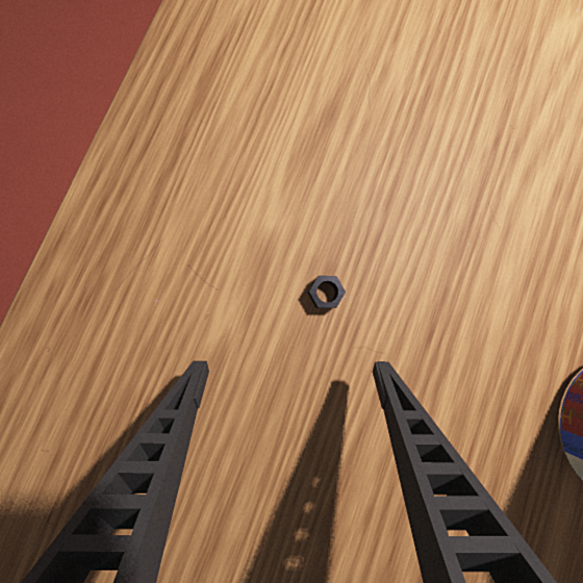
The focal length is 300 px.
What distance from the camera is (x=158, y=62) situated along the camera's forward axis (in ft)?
0.534

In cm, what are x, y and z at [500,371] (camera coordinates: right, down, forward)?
(11.2, 4.3, 16.2)

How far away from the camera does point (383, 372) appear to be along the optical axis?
0.415 feet

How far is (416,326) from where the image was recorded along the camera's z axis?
0.161 m

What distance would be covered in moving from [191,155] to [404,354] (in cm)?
15.4

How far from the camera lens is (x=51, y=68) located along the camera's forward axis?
2.528ft

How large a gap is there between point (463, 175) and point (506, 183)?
26mm

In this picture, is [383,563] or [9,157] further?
[9,157]

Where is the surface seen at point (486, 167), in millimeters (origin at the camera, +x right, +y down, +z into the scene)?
(112, -71, 172)

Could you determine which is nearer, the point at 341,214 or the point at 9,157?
the point at 341,214

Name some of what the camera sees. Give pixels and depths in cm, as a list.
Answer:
- nut [336, 289]: 15.4 cm

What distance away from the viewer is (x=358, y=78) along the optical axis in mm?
171

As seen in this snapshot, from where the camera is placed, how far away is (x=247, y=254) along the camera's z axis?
0.516ft

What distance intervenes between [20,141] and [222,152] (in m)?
0.916

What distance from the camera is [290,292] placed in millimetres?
157

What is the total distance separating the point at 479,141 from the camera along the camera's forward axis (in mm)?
173

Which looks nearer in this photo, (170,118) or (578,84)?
(170,118)

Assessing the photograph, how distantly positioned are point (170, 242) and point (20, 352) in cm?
8.8
